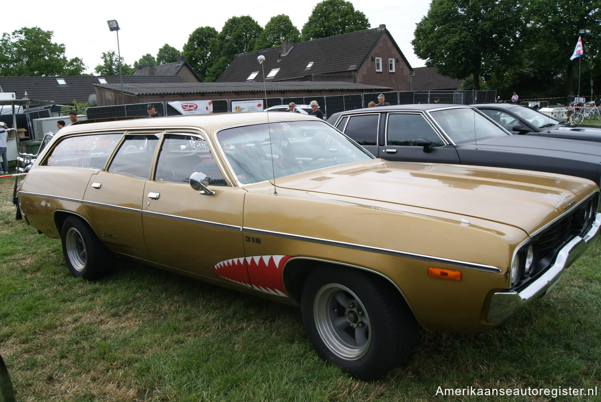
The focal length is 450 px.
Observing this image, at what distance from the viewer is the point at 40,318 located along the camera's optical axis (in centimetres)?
368

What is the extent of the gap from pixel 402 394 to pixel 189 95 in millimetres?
24041

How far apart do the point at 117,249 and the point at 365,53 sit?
3919cm

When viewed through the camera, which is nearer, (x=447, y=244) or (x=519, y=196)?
(x=447, y=244)

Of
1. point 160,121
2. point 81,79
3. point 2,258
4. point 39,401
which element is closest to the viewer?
point 39,401

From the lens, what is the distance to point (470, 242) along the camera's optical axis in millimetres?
2102

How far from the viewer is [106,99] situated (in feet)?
86.2

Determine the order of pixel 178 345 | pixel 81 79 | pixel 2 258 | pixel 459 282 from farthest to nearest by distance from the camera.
pixel 81 79
pixel 2 258
pixel 178 345
pixel 459 282

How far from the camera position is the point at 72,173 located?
438 cm

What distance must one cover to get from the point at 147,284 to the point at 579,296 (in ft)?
12.2

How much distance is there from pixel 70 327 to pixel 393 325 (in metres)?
2.60

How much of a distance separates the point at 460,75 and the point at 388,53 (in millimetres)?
7125

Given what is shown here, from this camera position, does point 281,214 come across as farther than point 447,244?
Yes

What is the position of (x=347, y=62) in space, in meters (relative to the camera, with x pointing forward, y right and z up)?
(40.34, 4.28, 12.51)

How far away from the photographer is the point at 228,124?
11.4 feet

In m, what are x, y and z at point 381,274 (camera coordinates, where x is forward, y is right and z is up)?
(2.29, 0.41, -0.38)

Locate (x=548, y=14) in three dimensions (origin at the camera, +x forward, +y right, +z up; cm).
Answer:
(3625, 2006, 1513)

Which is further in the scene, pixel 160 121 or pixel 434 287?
pixel 160 121

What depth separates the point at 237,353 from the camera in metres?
2.97

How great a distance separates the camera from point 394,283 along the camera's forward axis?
7.45ft

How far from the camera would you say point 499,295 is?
2053 mm

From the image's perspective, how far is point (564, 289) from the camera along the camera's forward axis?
3568mm

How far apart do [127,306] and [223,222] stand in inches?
58.6
